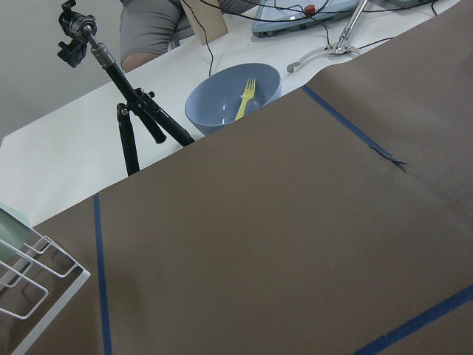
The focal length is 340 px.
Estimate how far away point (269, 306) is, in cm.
35.9
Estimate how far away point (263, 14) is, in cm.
100.7
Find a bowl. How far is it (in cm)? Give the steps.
Position in the image: (212, 105)
Opposite edges: (187, 117), (276, 71)
Apparent span = sqrt((276 - 187)**2 + (117 - 71)**2) = 100 px
Real span ~ 19.4 cm
Depth = focal length * real span / apparent span = 340 * 19.4 / 100 = 66.0 cm
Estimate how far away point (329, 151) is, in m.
0.472
